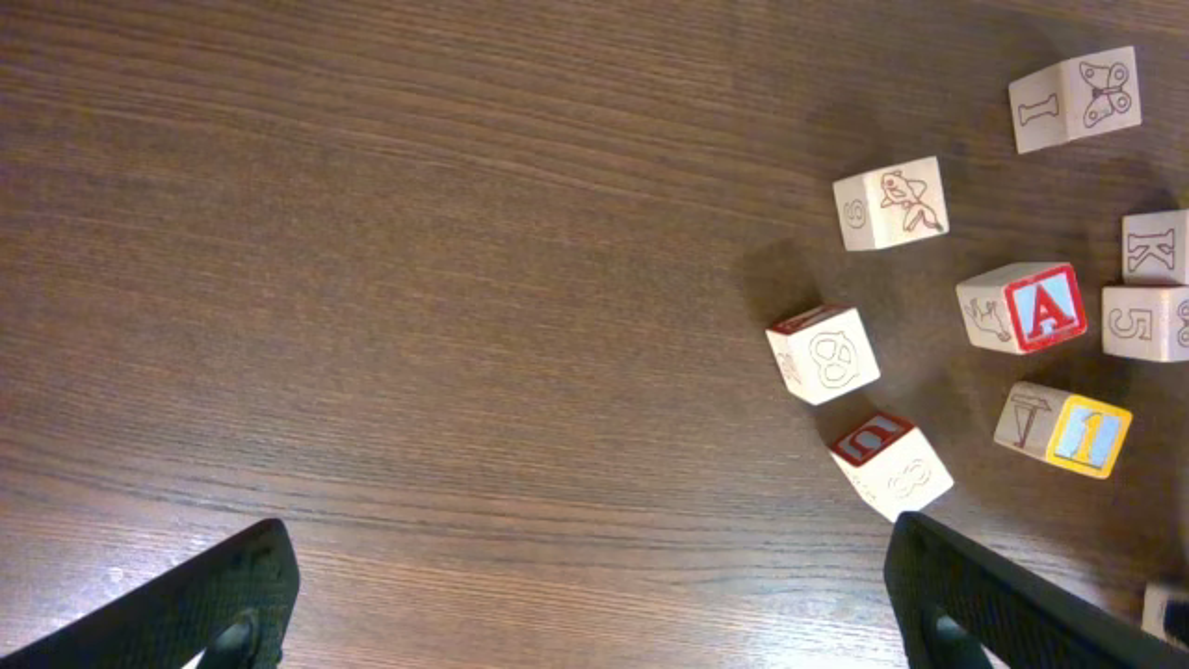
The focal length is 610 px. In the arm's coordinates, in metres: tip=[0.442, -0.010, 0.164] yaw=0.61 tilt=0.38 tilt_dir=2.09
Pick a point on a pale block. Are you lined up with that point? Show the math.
Pale block: pixel (888, 197)
Where the gripper would land: (581, 383)
Offset right in the picture ≈ 0.118 m
Offset up in the picture ≈ 0.077 m
Picture right, in the arm's axes = (cos(yaw), sin(yaw)) = (cos(0.61), sin(0.61)) = (0.820, 0.573)
Picture up, in the arm's axes = (-sin(yaw), cos(yaw)) = (-0.573, 0.820)
Move = offset right · picture right + offset up · picture up = 0.118 · (0.820, 0.573) + 0.077 · (-0.573, 0.820) = (0.053, 0.131) m
New position = tip + move = (0.442, -0.010) + (0.053, 0.131) = (0.495, 0.121) m
Distance to move = √(0.053² + 0.131²) = 0.141 m
Lined up (within 0.02 m)? 0.141 ≥ 0.02, so no
